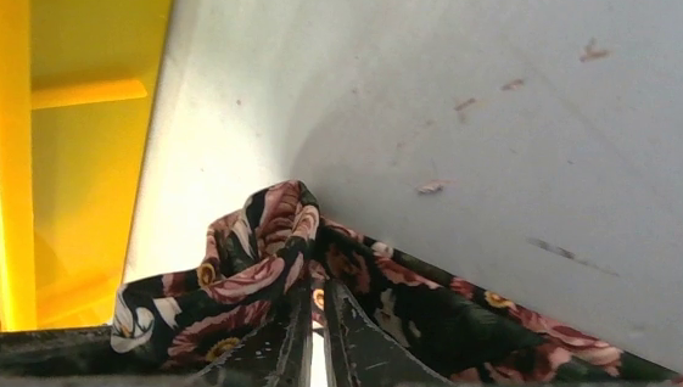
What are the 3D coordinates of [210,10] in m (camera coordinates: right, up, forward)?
(-0.041, 0.057, 0.164)

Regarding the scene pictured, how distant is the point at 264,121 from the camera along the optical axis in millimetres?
159

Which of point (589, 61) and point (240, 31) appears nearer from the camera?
point (589, 61)

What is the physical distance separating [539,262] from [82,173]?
0.164m

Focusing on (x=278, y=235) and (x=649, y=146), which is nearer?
(x=649, y=146)

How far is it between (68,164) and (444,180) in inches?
5.44

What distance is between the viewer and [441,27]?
11.1 cm

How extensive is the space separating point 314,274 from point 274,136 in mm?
44

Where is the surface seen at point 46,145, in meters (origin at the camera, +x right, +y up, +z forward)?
(-0.098, 0.016, 0.170)

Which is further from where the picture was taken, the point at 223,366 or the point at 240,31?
the point at 240,31

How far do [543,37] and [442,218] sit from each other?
0.145 ft

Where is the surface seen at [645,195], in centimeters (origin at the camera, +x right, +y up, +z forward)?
(5.2, 0.0, 9.2)

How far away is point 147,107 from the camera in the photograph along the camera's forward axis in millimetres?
197

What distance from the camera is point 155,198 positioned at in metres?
0.224

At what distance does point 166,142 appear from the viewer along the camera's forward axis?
0.204m

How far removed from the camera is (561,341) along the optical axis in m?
0.106

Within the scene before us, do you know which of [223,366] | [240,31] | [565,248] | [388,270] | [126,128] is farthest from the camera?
[126,128]

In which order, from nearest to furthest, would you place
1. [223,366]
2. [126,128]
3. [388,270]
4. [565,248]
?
1. [223,366]
2. [565,248]
3. [388,270]
4. [126,128]

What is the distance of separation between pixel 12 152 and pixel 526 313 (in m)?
0.151

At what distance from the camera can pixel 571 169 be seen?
0.100 meters

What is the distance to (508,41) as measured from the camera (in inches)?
4.04

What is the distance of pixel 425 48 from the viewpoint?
11.5 centimetres

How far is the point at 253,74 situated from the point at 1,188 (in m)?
0.089
